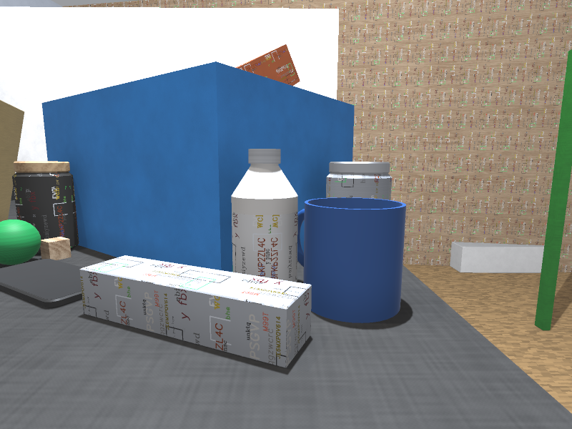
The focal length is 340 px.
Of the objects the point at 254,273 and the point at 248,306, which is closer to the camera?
the point at 248,306

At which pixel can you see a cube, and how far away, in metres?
(56,248), 0.446 metres

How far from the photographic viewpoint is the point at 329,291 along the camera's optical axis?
0.28 metres

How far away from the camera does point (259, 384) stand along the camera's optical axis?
0.20 m

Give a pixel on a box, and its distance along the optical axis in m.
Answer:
[202, 306], 0.237 m

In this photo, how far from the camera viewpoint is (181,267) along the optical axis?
11.34 inches

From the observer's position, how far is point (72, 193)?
49.5 cm

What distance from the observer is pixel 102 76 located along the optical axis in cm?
107.7

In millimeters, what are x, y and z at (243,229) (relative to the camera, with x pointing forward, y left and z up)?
(301, 38, -14)

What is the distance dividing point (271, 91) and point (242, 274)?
0.709 feet

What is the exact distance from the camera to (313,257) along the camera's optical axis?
29.1 cm

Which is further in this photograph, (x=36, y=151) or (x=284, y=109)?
(x=36, y=151)

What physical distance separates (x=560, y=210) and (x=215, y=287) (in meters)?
2.25

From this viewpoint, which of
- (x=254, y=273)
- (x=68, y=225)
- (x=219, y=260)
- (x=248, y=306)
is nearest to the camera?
(x=248, y=306)

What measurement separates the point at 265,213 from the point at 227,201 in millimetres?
64

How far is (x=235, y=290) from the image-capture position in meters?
0.24

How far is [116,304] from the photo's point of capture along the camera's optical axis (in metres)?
0.27

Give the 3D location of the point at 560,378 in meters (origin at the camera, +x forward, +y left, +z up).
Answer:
(1.545, -1.240, -0.742)

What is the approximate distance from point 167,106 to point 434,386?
1.123 ft

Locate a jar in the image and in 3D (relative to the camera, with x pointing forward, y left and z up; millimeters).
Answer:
(46, 199), at (461, 323, 21)

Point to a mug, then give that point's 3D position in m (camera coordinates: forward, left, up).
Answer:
(353, 257), at (0.270, -0.053, -0.034)
